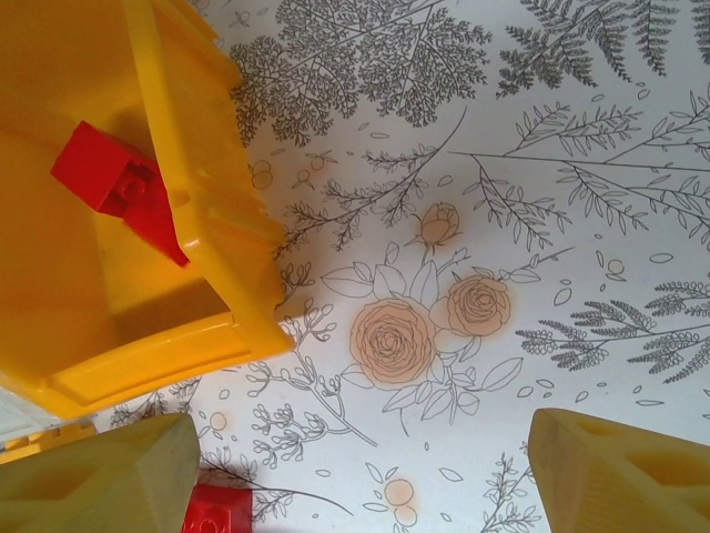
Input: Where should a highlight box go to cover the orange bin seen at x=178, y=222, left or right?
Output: left
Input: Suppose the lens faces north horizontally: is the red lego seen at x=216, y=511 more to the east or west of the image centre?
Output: west
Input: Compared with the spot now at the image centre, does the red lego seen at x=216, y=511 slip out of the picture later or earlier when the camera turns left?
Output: later
